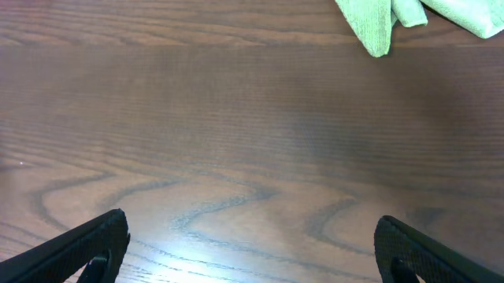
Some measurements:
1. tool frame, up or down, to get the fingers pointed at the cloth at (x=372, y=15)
up
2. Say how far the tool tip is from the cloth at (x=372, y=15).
approx. 11.0 inches
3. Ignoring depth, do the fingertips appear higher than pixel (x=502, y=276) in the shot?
yes
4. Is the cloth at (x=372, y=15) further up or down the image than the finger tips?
up
